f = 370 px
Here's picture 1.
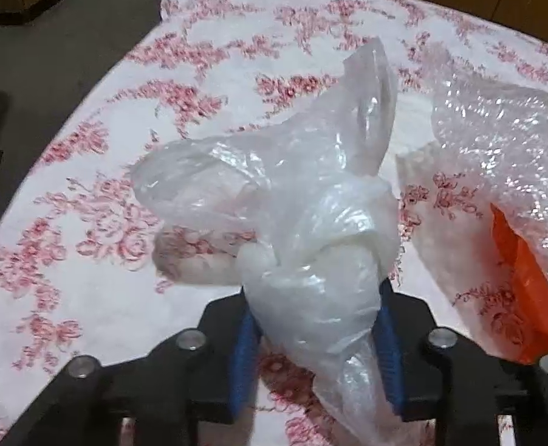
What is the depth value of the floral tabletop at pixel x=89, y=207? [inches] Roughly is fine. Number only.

6

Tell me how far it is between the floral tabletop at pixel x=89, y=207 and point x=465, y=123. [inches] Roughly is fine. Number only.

6

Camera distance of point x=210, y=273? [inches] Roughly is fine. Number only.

6

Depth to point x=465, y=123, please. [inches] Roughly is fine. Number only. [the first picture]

5

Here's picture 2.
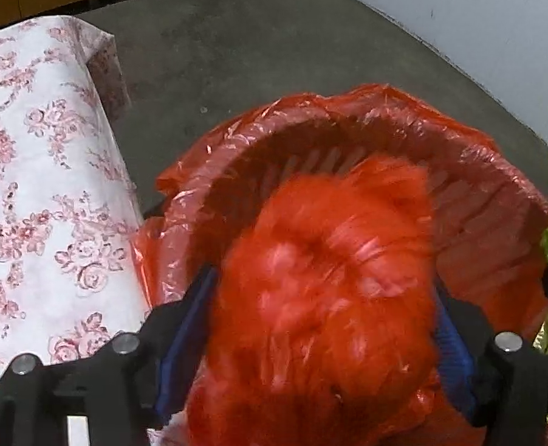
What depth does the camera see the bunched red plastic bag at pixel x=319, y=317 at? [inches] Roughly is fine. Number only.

3

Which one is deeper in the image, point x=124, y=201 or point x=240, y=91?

point x=240, y=91

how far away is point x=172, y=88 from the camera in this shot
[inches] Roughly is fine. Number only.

41

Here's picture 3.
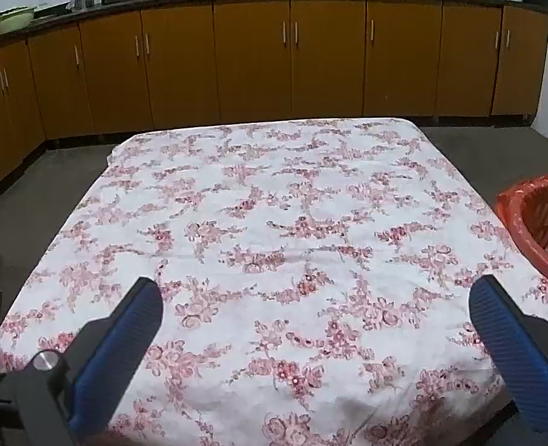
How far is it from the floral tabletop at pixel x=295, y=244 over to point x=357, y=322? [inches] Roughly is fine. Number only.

5

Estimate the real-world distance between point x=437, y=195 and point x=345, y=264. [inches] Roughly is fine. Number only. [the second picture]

10

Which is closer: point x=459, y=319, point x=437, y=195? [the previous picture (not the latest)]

point x=459, y=319

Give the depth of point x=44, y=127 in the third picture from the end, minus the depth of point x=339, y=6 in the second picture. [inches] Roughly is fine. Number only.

-26

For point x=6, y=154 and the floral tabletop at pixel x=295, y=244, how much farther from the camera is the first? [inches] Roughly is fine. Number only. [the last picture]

47

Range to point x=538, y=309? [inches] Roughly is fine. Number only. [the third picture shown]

11

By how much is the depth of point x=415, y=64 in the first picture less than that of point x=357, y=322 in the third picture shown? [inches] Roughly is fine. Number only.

3

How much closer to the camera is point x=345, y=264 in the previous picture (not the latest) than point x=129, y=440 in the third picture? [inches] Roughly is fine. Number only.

6

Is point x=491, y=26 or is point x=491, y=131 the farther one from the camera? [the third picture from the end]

point x=491, y=26

